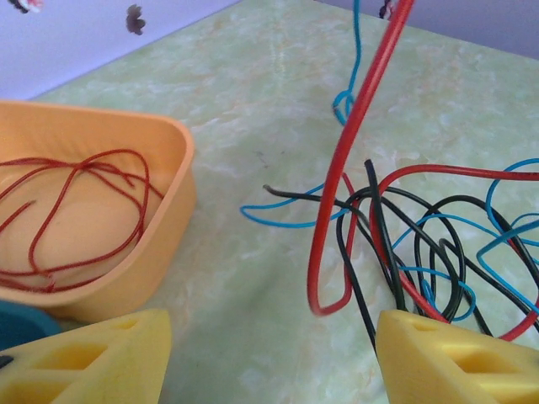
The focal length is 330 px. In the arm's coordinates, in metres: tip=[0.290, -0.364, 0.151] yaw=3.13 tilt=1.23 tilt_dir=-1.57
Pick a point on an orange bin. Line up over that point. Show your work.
Orange bin: pixel (94, 219)
Going straight down, the gripper lands at: (282, 400)
Error right in the image: about -0.162 m
Error up in the image: about 0.132 m
Image right, in the arm's axes = (cos(yaw), sin(yaw)) = (cos(3.13), sin(3.13)) = (-1.000, 0.012)
Image up, in the arm's axes = (-sin(yaw), cos(yaw)) = (-0.012, -1.000)
Move = error right * image right + error up * image up = -0.162 * (-1.000, 0.012) + 0.132 * (-0.012, -1.000) = (0.160, -0.134) m
Target = tip + move = (0.290, -0.364) + (0.160, -0.134) = (0.450, -0.498) m
Distance to move = sqrt(0.160^2 + (-0.134)^2) = 0.209 m
Lined up already (within 0.02 m)? 0.209 >= 0.02, so no
